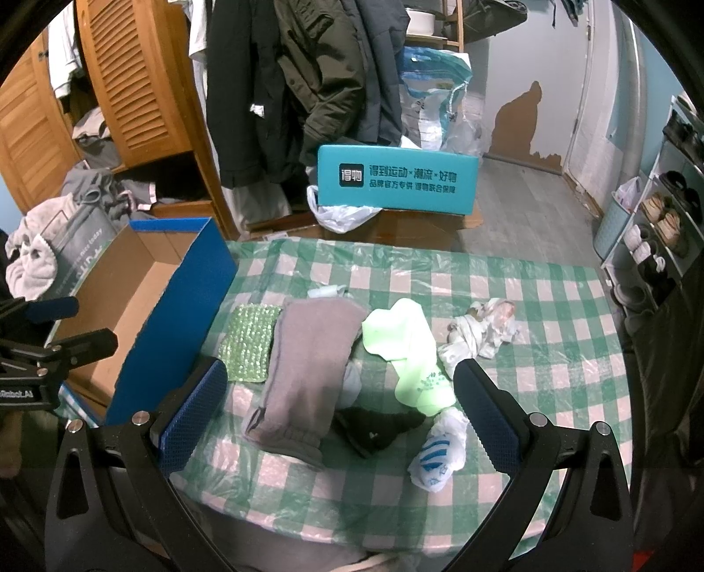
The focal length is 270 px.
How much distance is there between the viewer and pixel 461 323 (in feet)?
0.991

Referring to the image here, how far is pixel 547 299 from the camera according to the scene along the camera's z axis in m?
0.330

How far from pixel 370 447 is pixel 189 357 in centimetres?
25.4

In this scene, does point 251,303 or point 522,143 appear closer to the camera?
point 251,303

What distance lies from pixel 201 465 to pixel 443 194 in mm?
623

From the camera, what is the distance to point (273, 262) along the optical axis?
1.324 ft

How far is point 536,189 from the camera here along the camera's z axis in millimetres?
1148

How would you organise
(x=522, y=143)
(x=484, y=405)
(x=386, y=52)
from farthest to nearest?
(x=522, y=143) > (x=386, y=52) > (x=484, y=405)

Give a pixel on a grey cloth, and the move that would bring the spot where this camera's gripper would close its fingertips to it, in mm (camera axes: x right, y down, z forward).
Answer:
[308, 365], offset (-33, 44, 130)

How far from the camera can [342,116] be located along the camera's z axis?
1.541ft

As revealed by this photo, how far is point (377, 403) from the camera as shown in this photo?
28.6 cm

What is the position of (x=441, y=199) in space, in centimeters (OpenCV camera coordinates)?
(21.4, -18.2, 53.3)

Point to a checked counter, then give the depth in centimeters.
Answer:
(550, 374), 26.9 centimeters

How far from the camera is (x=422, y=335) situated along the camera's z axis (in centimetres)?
31.0

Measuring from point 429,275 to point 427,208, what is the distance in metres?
0.238

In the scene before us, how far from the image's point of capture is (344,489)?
218 mm

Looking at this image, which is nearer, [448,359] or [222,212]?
[448,359]

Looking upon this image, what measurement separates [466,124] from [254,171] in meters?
0.521

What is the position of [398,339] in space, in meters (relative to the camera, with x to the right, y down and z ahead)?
(0.072, 0.068, 0.328)
